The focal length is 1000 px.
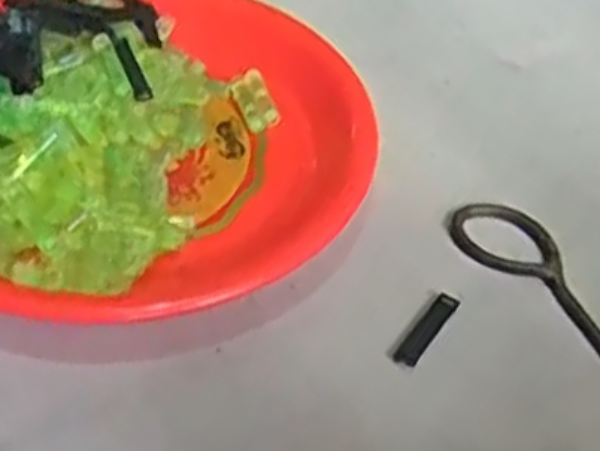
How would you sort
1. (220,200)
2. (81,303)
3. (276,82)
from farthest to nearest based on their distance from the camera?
(276,82), (220,200), (81,303)

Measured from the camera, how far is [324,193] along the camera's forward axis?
49.3 cm

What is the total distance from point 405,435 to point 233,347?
8.3cm

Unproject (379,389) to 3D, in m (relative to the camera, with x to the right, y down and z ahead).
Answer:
(0.035, 0.071, 0.435)

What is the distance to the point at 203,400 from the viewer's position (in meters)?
0.409

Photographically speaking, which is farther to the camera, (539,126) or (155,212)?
(539,126)

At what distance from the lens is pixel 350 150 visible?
510 mm

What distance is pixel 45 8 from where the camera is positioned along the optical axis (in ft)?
1.793

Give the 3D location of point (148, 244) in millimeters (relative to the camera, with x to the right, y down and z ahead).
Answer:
(-69, 9, 454)

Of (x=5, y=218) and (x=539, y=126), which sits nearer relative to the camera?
(x=5, y=218)

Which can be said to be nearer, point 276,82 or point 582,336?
point 582,336

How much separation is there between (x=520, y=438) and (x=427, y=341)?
0.191 feet

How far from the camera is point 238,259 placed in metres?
0.476

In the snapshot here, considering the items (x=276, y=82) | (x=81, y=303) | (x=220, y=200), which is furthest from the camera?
(x=276, y=82)

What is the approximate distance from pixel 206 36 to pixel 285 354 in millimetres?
222

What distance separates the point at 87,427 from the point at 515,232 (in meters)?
0.233

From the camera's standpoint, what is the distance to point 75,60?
1.763ft

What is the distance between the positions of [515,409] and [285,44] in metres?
0.251

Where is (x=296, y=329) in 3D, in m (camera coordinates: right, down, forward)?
(-0.002, 0.047, 0.449)

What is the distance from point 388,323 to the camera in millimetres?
457

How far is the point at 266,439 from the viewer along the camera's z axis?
1.309 feet

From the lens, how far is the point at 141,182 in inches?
18.98

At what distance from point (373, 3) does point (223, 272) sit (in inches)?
10.01
